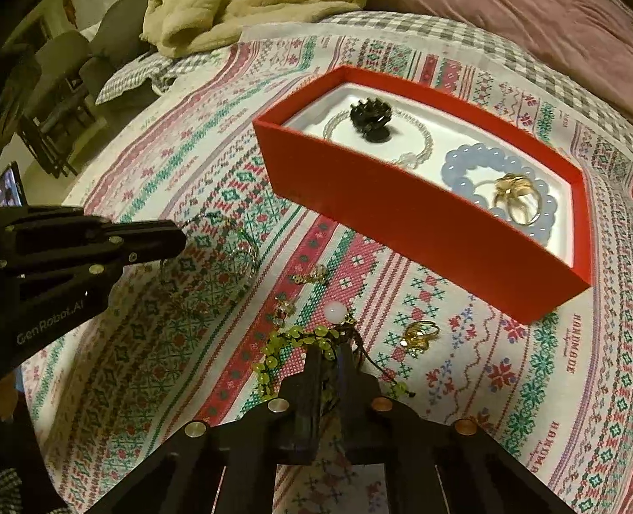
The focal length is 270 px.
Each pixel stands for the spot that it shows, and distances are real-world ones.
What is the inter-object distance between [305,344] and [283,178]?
93mm

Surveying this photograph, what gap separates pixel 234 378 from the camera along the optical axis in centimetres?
12.2

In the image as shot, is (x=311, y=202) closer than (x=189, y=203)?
Yes

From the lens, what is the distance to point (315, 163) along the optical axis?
126mm

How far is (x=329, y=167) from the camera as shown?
0.12 m

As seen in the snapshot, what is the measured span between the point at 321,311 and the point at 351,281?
22 millimetres

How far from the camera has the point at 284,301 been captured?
0.456 ft

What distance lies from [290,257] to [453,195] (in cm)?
9.1

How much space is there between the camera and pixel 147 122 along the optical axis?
0.31 meters

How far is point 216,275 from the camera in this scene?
0.15 m

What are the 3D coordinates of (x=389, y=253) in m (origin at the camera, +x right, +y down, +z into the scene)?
(0.040, -0.002, 0.146)

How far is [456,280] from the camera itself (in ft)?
0.42

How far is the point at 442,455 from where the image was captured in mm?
54

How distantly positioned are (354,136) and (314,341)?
115 millimetres

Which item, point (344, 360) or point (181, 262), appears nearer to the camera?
point (344, 360)

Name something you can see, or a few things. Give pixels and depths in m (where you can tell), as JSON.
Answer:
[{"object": "thin dark beaded necklace", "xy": [237, 242]}, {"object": "clear bead bracelet", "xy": [422, 143]}, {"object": "mauve pillow", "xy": [549, 31]}, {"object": "red box", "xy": [400, 220], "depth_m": 0.123}, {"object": "phone screen", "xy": [10, 190]}, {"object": "green bead bracelet", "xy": [285, 348]}]

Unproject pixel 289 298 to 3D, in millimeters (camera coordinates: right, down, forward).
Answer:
(-14, 22, 139)
